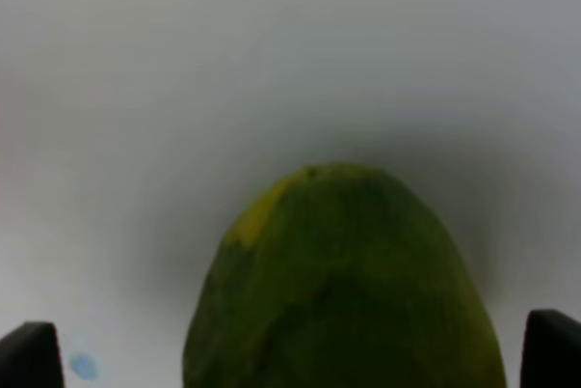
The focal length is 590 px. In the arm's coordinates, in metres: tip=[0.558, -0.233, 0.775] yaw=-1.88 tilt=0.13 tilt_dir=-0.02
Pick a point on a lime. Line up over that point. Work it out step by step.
Lime: pixel (340, 300)
Where the gripper would land: (287, 343)
Gap right in the picture: about 0.008 m
Gap up in the picture: about 0.016 m
Picture right, in the arm's axes = (cos(yaw), sin(yaw)) = (cos(-1.88), sin(-1.88)) = (-0.304, -0.953)
Picture up, in the arm's axes = (-sin(yaw), cos(yaw)) = (0.953, -0.304)
Move = gap right * picture right + gap up * picture up = 0.008 * (-0.304, -0.953) + 0.016 * (0.953, -0.304) = (0.013, -0.012) m
New position = tip + move = (0.558, -0.233) + (0.013, -0.012) = (0.571, -0.245) m
Length of the move = sqrt(0.013^2 + (-0.012)^2) = 0.018 m
Lined up already (within 0.02 m)? 0.018 < 0.02, so yes
